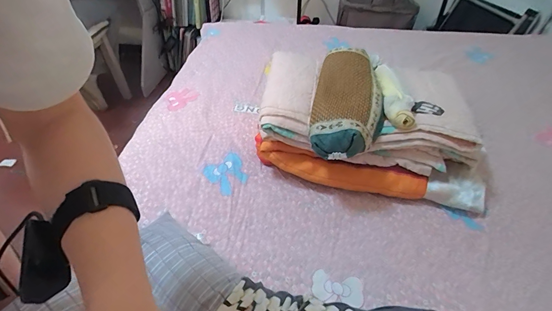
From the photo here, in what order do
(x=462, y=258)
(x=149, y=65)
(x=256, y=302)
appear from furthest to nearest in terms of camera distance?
(x=149, y=65) > (x=462, y=258) > (x=256, y=302)

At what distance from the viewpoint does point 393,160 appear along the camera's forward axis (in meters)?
0.698

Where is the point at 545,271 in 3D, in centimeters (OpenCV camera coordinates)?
(49.7, 21.3, 59.0)

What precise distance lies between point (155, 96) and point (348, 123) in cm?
163.8

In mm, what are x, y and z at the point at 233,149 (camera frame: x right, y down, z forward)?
(-112, -16, 855)

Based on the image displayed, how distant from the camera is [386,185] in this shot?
691 millimetres

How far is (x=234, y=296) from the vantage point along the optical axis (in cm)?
42.8

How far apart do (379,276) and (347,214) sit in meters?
0.148

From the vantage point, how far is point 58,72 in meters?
0.248

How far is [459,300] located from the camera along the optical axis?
562 mm

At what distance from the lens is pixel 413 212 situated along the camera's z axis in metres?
0.699

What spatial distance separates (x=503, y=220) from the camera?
0.674 metres

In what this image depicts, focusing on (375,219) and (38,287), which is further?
(375,219)

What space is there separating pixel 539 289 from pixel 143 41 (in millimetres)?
2011

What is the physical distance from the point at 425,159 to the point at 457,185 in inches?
3.72

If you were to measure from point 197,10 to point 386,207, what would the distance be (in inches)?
64.31

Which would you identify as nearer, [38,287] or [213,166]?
[38,287]

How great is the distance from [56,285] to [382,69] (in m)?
0.741

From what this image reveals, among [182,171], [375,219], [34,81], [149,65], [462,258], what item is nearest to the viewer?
[34,81]

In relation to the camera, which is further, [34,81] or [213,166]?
[213,166]

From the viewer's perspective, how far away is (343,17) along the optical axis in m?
1.596

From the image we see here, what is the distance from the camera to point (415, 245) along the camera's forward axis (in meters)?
0.644

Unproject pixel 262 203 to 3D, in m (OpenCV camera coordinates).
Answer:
(-0.031, 0.109, 0.729)
